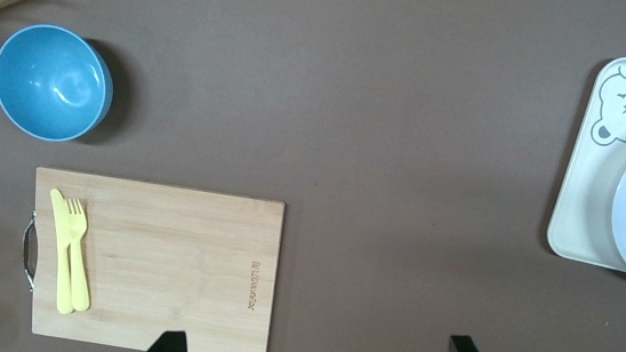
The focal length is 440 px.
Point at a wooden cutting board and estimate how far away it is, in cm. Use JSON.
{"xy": [181, 258], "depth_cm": 59.5}
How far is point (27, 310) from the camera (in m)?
0.623
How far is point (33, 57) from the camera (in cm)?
53.6
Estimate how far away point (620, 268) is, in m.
0.594
